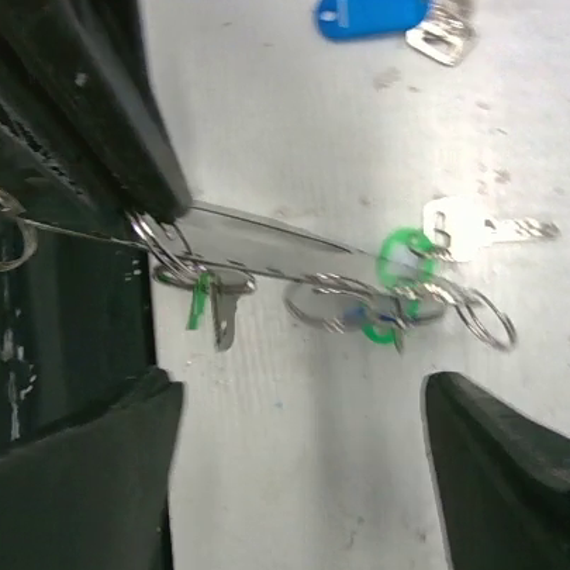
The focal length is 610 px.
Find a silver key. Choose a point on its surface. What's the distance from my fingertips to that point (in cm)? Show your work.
Where the fingertips would meet: pixel (299, 380), depth ≈ 14.9 cm
Silver key: pixel (463, 230), depth ≈ 25.0 cm
Forward = object depth − fingertip depth = 25.0 − 14.9 = 10.1 cm
Right of the fingertips ≈ 6.5 cm
Down from the fingertips ≈ -4.9 cm
Distance = √(forward² + right² + down²) = √(10.1² + 6.5² + (-4.9)²) = 13.0 cm
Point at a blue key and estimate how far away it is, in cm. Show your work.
Position in the image: (384, 7)
Opposite edges: (315, 17), (428, 3)
Apparent size = √((428 − 315)² + (17 − 3)²) = 114 px
Real size ≈ 4.7 cm
Depth = focal length × real size / apparent size = 610 × 4.7 / 114 = 25.1 cm
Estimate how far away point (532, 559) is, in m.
0.079
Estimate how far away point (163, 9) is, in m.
0.267
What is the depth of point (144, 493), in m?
0.120
